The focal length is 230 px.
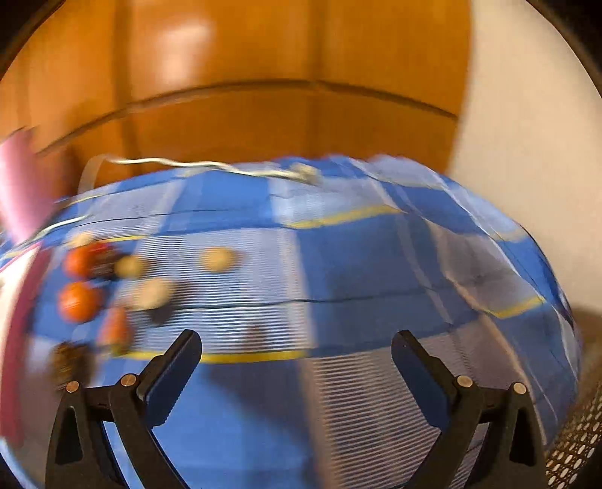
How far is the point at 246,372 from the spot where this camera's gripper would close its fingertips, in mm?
56

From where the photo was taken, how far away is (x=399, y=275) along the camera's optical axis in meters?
0.22

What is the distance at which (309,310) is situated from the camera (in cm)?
18.6

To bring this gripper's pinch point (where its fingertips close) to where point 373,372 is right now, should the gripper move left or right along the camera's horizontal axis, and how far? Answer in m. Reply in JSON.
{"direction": "right", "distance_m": 0.054}

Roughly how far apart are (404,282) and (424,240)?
6.8cm

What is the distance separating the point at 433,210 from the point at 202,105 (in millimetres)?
455

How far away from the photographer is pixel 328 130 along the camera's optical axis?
1.352 feet

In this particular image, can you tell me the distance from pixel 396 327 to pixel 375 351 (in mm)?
31

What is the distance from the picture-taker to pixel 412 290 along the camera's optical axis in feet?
0.67

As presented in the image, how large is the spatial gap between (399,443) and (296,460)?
68 mm

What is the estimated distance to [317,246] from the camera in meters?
0.24

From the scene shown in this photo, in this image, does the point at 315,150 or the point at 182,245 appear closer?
the point at 182,245

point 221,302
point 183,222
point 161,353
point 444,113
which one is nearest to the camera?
point 161,353

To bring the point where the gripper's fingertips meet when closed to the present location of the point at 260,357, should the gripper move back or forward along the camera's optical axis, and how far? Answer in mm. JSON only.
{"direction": "forward", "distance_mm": 25}

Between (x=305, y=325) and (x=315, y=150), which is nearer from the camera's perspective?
(x=305, y=325)

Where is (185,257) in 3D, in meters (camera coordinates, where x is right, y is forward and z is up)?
(-0.117, 0.225, 0.004)

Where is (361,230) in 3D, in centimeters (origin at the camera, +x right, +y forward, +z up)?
(7.4, 25.7, 3.6)

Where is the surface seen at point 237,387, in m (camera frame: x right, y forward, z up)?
(-0.039, 0.135, -0.084)

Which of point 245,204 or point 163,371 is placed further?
point 245,204

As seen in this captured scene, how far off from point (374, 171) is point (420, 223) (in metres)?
0.22

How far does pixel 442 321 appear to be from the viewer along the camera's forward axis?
0.579 ft

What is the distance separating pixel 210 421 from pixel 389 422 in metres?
0.12

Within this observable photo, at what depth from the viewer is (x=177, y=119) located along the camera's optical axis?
34.4 centimetres

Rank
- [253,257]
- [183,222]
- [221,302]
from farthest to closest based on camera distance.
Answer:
[183,222], [253,257], [221,302]

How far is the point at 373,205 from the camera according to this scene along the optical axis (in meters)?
0.27

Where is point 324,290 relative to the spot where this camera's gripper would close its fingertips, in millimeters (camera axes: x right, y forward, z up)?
(24, 73, 11)

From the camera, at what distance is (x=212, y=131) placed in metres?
0.38
